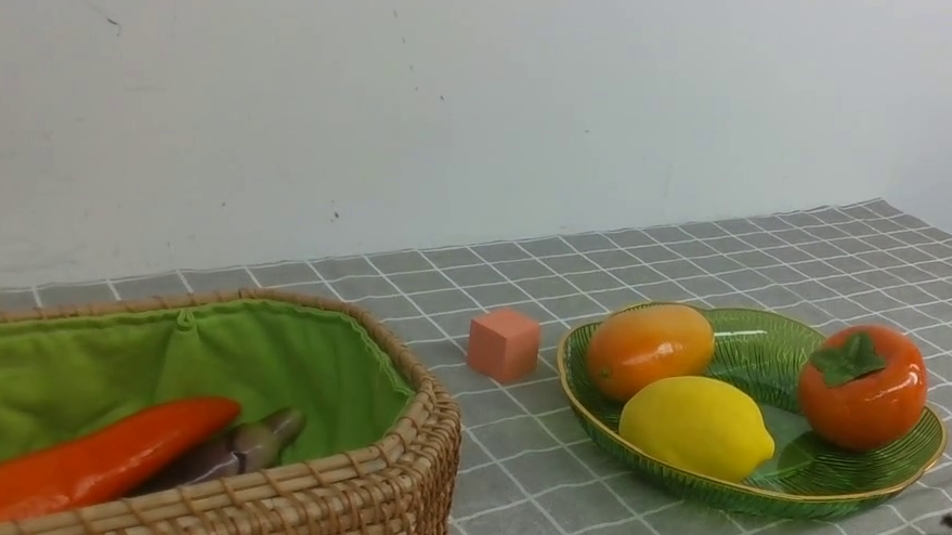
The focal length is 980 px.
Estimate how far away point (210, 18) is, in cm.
69.8
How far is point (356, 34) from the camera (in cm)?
76.0
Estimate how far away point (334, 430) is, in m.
0.466
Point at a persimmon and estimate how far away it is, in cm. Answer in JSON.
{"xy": [863, 377], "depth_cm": 61.4}
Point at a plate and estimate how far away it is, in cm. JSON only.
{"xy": [820, 478], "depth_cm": 61.2}
